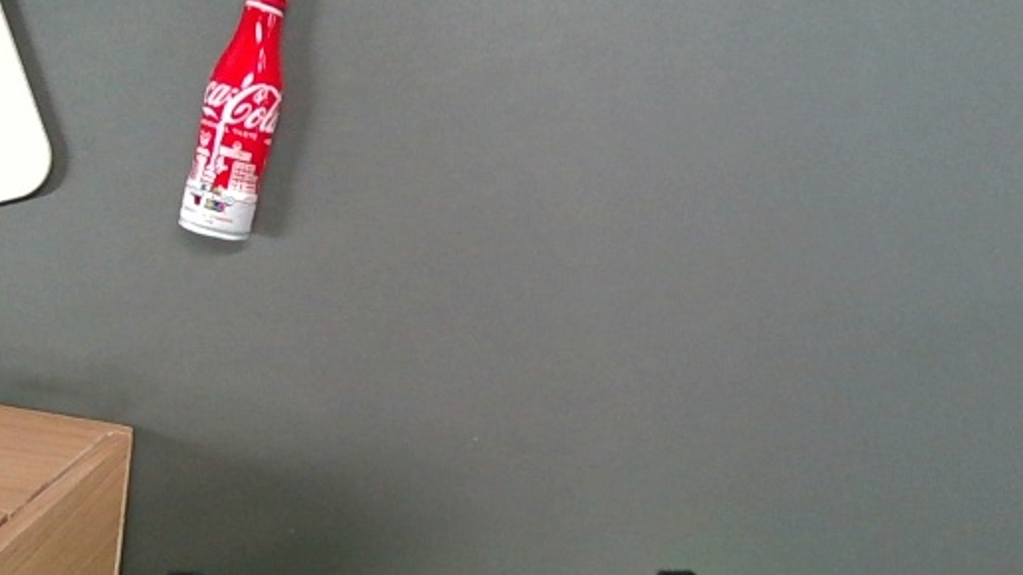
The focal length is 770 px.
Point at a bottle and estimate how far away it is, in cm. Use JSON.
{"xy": [244, 90], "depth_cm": 55.1}
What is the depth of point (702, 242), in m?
0.638
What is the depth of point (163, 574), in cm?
66.5
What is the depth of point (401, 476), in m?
0.662
